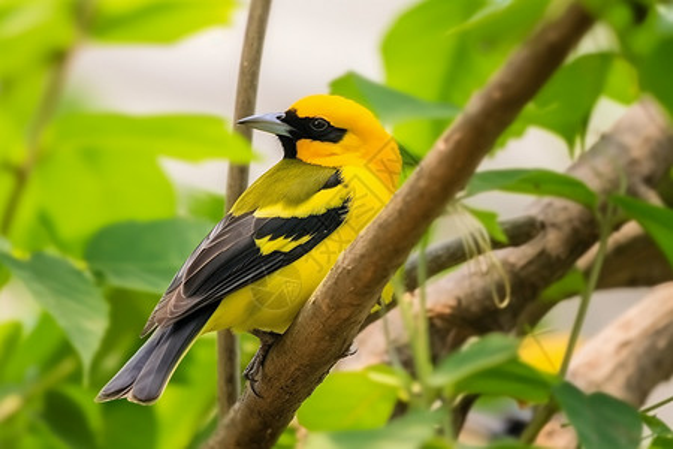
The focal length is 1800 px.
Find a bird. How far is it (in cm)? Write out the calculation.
Pixel: (272, 238)
Edges: (132, 400), (374, 115)
Apparent size = √((374 - 132)² + (400 - 115)²) = 374 px
True size ≈ 18.0 cm
Distance = focal length × true size / apparent size = 1800 × 18.0 / 374 = 86.6 cm
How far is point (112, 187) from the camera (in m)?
0.966
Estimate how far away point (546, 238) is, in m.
0.929
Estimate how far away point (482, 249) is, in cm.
83.5
